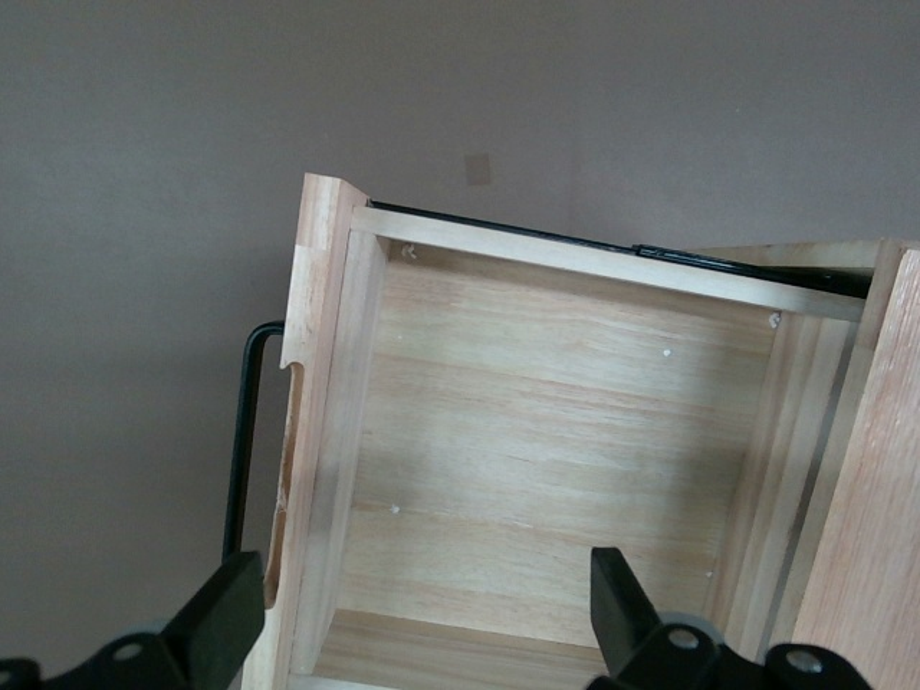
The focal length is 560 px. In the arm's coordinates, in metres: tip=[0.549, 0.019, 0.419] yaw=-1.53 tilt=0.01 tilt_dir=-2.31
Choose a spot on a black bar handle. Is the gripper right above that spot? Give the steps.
Black bar handle: at (250, 374)
Where the gripper would land: (442, 378)
Offset right in the image ≈ -0.106 m
Offset up in the image ≈ 0.015 m
Image right, in the arm's axes = (cos(yaw), sin(yaw)) = (cos(-1.53), sin(-1.53)) = (0.041, -0.999)
Image up, in the arm's axes = (-sin(yaw), cos(yaw)) = (0.999, 0.041)
Move = offset right × image right + offset up × image up = -0.106 × (0.041, -0.999) + 0.015 × (0.999, 0.041) = (0.011, 0.107) m
Target = tip + move = (0.549, 0.019) + (0.011, 0.107) = (0.560, 0.126) m
Length of the move = √(0.011² + 0.107²) = 0.108 m
Lined up (within 0.02 m)? 0.108 ≥ 0.02, so no
